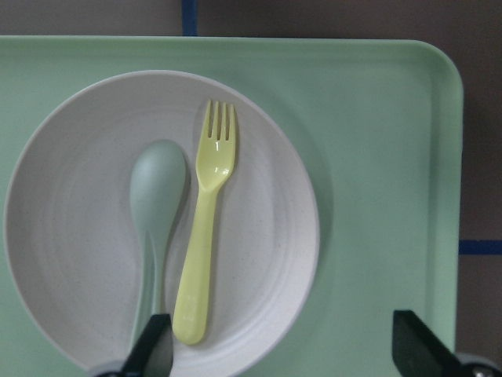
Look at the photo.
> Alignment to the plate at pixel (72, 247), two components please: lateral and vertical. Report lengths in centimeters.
left: 13.6 cm and up: 0.9 cm
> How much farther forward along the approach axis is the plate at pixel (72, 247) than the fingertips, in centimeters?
approximately 8.9 cm
